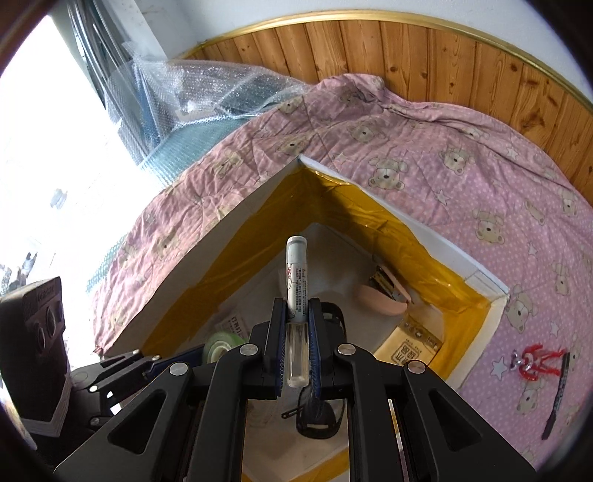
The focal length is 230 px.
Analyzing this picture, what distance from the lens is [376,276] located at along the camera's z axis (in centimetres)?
23.9

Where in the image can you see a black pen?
[557,398]

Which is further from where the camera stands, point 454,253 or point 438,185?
point 438,185

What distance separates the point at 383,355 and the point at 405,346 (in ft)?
0.078

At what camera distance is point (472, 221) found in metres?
0.254

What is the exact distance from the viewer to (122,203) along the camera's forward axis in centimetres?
54.3

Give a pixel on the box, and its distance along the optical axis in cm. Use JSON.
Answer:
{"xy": [437, 241], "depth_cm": 14.3}

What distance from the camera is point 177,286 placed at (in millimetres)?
202

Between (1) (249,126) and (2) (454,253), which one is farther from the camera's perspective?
(1) (249,126)

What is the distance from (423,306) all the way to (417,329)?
0.112 feet

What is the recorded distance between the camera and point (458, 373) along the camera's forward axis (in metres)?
0.099

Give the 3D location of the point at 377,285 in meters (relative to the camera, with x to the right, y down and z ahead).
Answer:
(0.091, 0.043, 0.235)

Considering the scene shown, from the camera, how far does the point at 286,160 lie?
0.371m

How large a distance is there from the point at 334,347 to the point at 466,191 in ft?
1.120

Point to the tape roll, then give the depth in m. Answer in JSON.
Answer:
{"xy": [221, 345], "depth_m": 0.140}

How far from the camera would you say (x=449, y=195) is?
281mm

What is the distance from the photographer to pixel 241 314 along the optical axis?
266 mm

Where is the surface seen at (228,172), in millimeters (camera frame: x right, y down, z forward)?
(-116, -129, 382)

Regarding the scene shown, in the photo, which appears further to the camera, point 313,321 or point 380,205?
point 380,205

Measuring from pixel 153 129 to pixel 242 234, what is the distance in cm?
83.8
